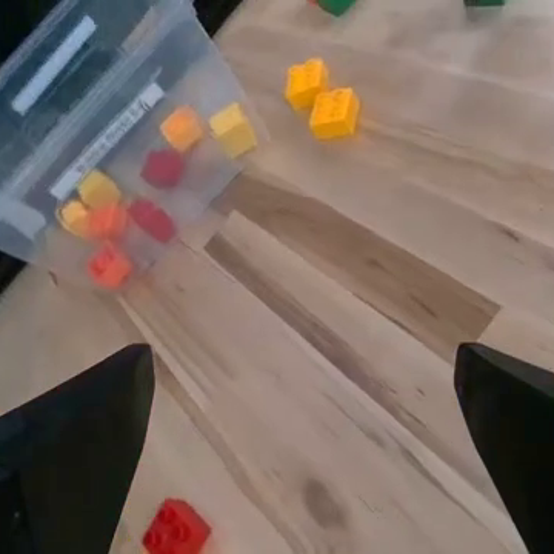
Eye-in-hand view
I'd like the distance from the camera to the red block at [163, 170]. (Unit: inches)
16 in
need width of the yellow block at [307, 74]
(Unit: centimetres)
4 cm
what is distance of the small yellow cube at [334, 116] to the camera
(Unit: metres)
0.39 m
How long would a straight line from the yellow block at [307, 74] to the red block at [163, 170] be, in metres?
0.15 m
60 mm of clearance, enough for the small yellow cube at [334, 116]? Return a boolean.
true
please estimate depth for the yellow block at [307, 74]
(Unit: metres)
0.43 m
